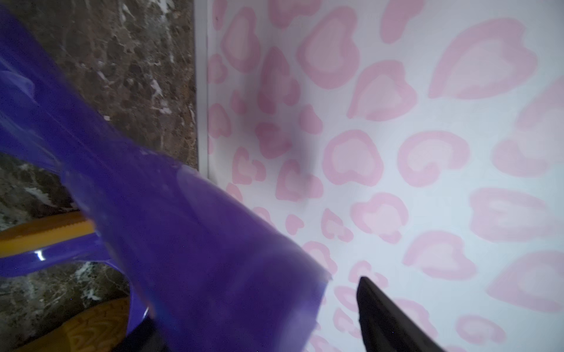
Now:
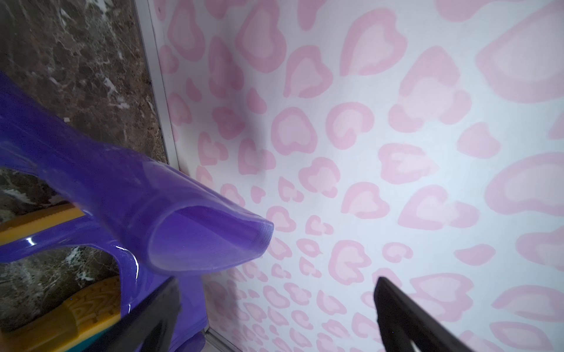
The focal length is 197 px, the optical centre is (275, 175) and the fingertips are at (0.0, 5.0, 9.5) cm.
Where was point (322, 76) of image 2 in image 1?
[402, 97]
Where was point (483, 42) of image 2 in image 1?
out of view
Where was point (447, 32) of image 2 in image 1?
out of view
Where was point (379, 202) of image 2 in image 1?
[462, 260]
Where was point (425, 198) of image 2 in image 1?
[536, 266]
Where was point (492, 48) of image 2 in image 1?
out of view
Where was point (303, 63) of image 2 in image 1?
[379, 80]
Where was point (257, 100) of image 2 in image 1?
[312, 118]
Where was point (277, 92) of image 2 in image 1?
[338, 111]
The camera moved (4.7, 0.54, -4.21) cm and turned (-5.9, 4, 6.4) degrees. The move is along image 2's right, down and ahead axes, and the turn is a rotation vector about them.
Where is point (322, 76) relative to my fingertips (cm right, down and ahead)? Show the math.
Same point in image 1: (402, 97)
Lens distortion: small
With the camera's turn undone = (402, 97) rotated by (5.9, -4, -6.4) degrees = (379, 63)
Parallax in x = 379 − 322 = 57 px
Pixels from centre = 379 − 275 = 104 px
Depth = (focal length × move right − pixels from centre × move ahead) ÷ parallax = (197 × 4.7 − 104 × (-4.21)) ÷ 57 = (925.9 − (-437.84)) ÷ 57 = 1363.74 ÷ 57 = 23.9 cm
Right of the camera ≈ 5.7 cm
Down from the camera ≈ -11.3 cm
From the fingertips = (right, down, depth) − fingertips = (5.7, -11.3, 23.9) − (0.0, 5.0, 9.5) = (5.7, -16.3, 14.4) cm
Would the fingertips close on that exact spot? no
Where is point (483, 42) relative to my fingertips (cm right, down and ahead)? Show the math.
Same point in image 1: out of view, so can't triangulate
Depth ≈ 17.3 cm
Right of the camera ≈ 18.3 cm
Down from the camera ≈ -10.9 cm
From the fingertips = (right, down, depth) − fingertips = (18.3, -10.9, 17.3) − (0.0, 5.0, 9.5) = (18.3, -15.9, 7.8) cm
Would the fingertips close on that exact spot? no
